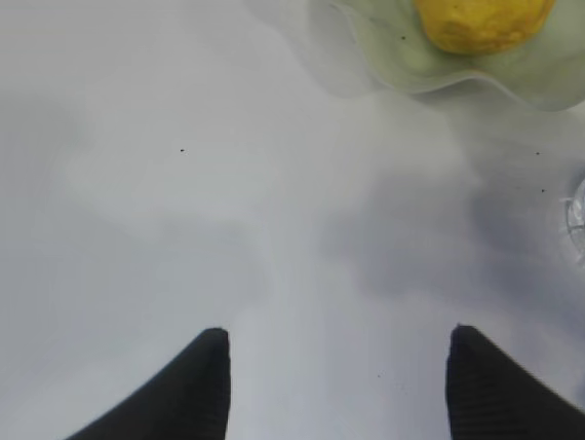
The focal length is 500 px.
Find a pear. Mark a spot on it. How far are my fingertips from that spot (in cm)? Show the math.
Where the fingertips would meet: at (338, 364), depth ≈ 12.0 cm
Pear: at (477, 21), depth ≈ 24.8 cm
Ahead = object depth - fingertip depth = 24.8 - 12.0 = 12.8 cm
Right of the fingertips ≈ 7.0 cm
Down from the fingertips ≈ -13.4 cm
Straight-line distance = sqrt(ahead^2 + right^2 + down^2) = sqrt(12.8^2 + 7.0^2 + (-13.4)^2) = 19.8 cm
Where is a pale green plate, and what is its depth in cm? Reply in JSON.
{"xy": [574, 71], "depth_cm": 24.9}
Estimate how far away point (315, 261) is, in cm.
26.4
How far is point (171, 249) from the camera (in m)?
0.27
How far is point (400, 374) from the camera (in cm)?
25.0
